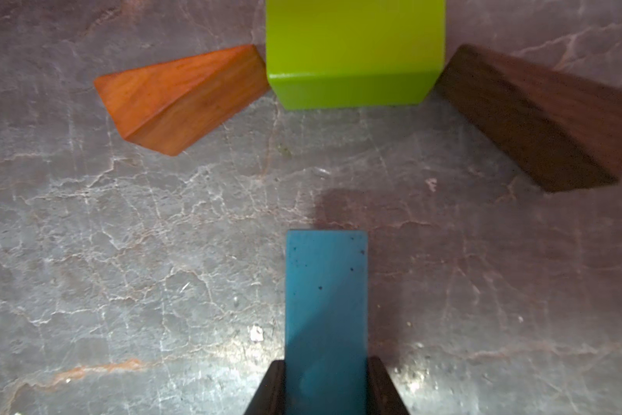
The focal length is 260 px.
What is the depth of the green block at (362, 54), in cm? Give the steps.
Actual span ≈ 6.1 cm
Endpoints: (266, 54), (444, 54)
Span in pixels = 444 − 266 = 178 px
Distance from the camera = focal length × actual span ÷ span in pixels = 260 × 6.1 ÷ 178 = 8.9 cm
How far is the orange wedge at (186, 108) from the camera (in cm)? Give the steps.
Actual span ≈ 3.4 cm
Endpoints: (176, 59), (194, 142)
Span in pixels = √((194 − 176)² + (142 − 59)²) = 85 px
Distance from the camera = focal length × actual span ÷ span in pixels = 260 × 3.4 ÷ 85 = 10.4 cm
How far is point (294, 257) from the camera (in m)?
0.092
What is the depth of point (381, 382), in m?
0.082
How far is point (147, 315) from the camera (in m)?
0.132
